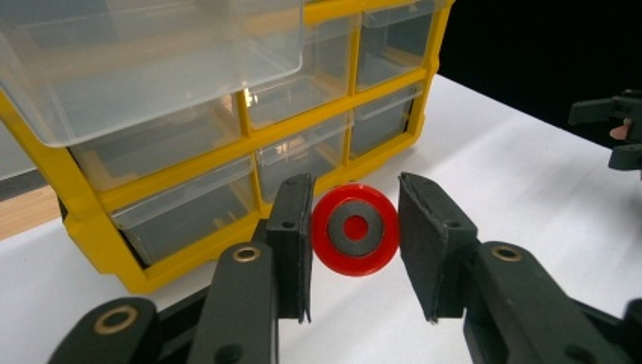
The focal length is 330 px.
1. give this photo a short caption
gripper holding a round object near a drawer organizer
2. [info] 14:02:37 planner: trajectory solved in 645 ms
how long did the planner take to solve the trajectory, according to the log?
645 ms
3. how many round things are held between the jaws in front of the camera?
one
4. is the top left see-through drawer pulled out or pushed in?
pulled out
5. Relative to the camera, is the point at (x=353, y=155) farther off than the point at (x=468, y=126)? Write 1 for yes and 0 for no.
0
